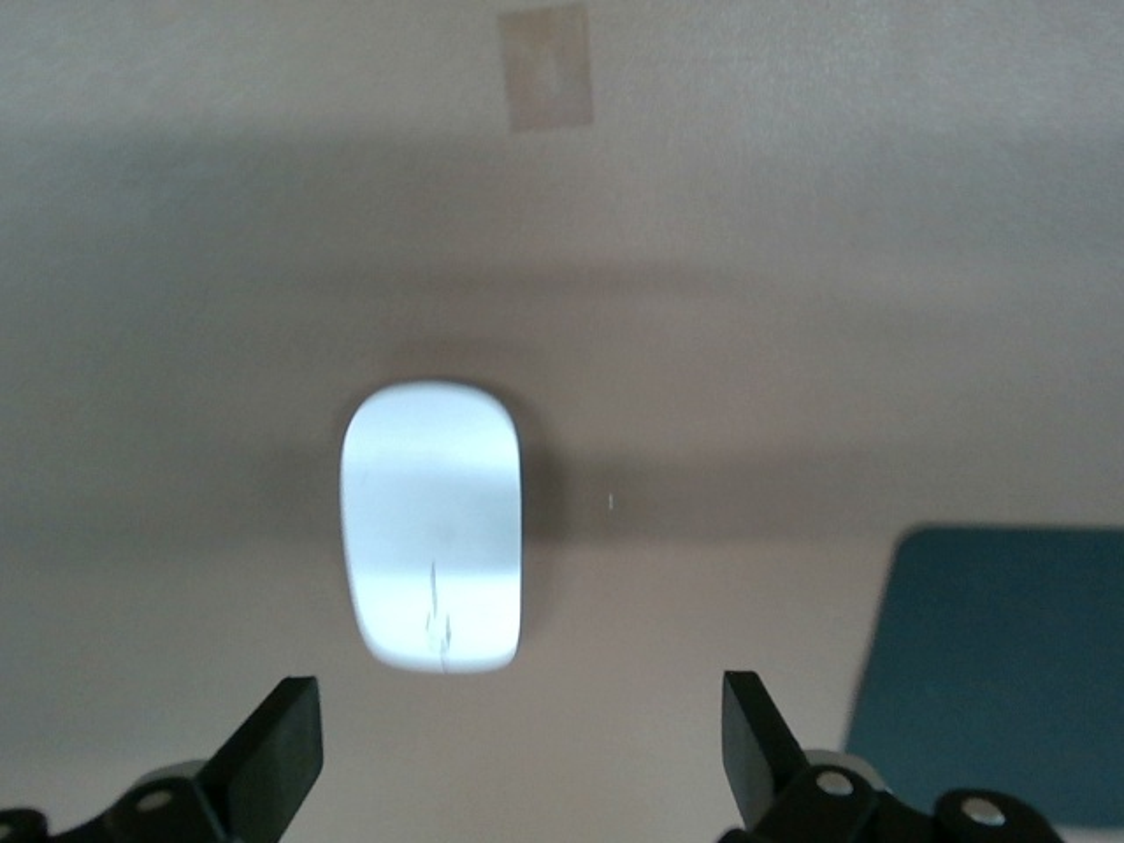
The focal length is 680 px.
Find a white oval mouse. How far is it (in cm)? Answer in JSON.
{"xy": [431, 501], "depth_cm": 22.2}
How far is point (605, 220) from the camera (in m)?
0.200
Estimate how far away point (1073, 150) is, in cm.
19.2
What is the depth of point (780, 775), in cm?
11.3
